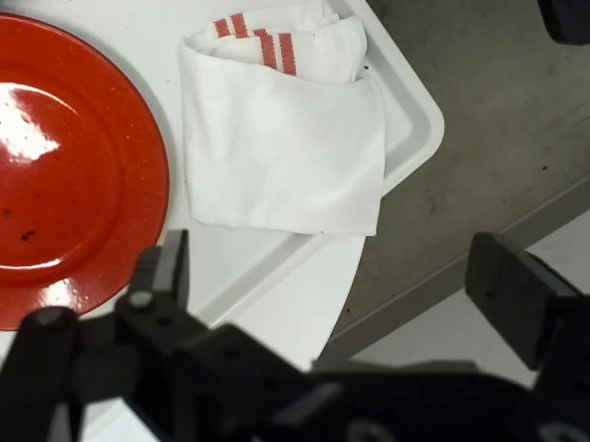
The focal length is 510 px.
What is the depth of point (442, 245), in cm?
139.0
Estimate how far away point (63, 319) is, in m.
0.105
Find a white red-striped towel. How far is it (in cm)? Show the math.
Pixel: (283, 107)
Edges: (278, 8), (288, 230)
Span in pixels = √((288 - 278)² + (230 - 8)²) = 222 px
True span ≈ 18.3 cm
Distance = focal length · true span / span in pixels = 510 · 18.3 / 222 = 42.0 cm
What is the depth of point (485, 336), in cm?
116.5
